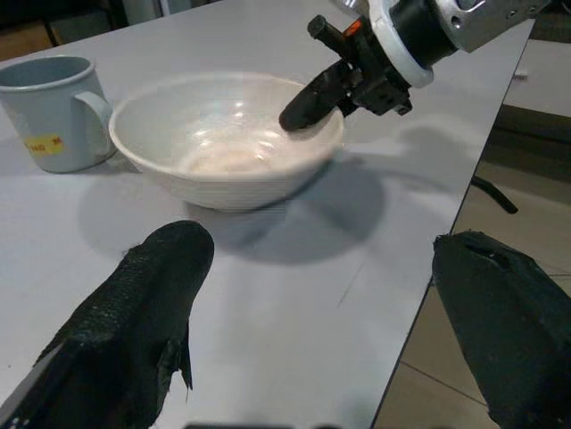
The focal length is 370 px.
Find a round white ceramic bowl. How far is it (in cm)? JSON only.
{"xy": [205, 134], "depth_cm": 32.4}
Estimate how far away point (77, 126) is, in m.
0.299
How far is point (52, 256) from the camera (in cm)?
24.9
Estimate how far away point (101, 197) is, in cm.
29.5
